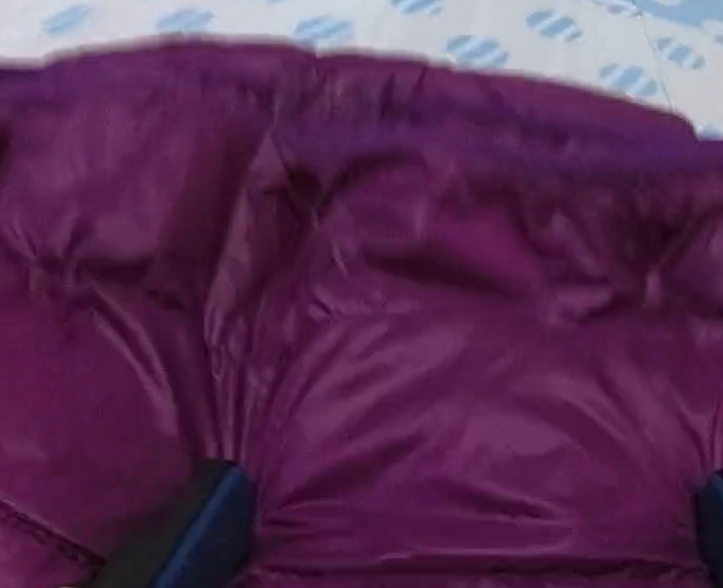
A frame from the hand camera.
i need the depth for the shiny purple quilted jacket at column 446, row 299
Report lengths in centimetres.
11.7 cm
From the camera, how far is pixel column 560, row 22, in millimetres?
273 mm
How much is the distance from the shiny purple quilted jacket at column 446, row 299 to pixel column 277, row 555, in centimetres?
5.4 cm
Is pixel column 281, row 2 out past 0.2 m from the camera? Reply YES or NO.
YES
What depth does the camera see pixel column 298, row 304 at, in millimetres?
119 mm
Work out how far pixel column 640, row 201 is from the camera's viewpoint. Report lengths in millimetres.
122 mm
